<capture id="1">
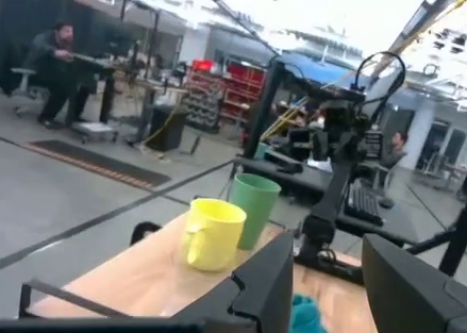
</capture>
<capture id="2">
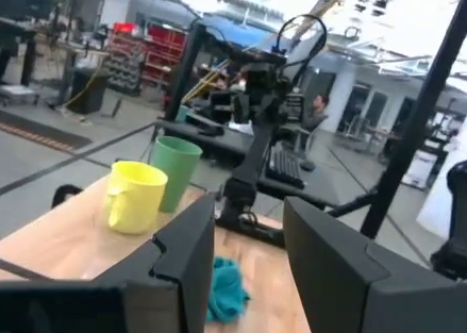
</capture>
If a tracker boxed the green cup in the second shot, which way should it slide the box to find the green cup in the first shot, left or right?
Right.

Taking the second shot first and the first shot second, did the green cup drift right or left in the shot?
Right.

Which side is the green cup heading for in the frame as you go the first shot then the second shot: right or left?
Left.

